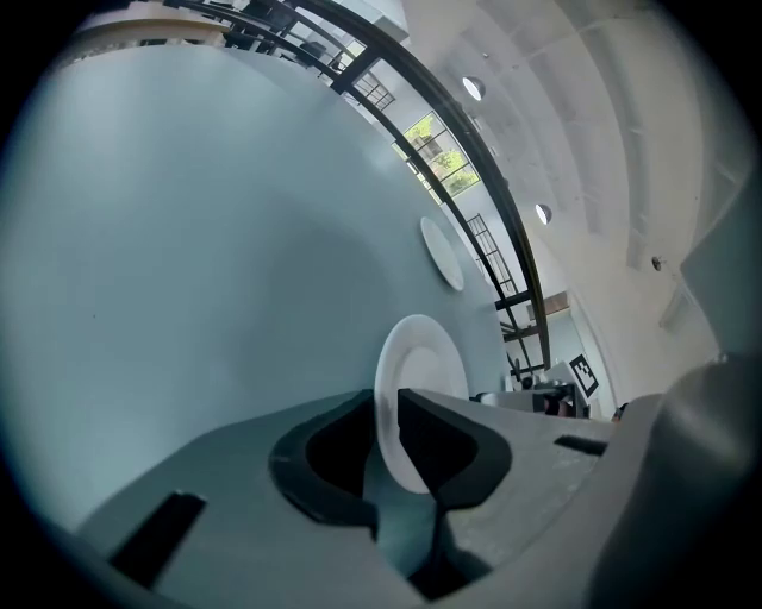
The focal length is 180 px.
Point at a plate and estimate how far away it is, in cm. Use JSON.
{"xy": [443, 255], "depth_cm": 34.4}
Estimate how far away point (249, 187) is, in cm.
9.5
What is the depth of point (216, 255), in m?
0.072
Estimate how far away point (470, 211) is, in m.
6.856
